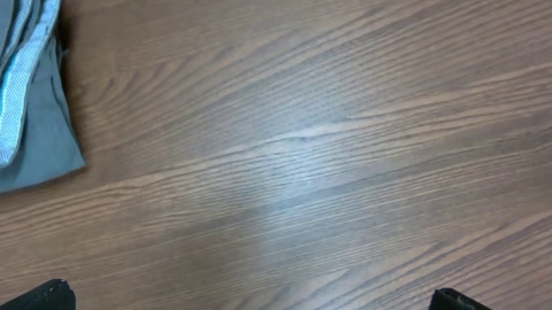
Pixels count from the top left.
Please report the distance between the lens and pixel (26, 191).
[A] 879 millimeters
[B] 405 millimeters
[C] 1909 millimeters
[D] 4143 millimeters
[B]

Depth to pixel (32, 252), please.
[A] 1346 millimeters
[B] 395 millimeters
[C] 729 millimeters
[B]

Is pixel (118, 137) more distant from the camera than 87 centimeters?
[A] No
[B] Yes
[A]

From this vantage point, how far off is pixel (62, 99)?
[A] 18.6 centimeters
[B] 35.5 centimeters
[B]

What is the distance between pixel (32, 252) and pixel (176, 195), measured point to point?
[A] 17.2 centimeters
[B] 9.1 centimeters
[A]

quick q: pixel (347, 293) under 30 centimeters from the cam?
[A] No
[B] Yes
[A]

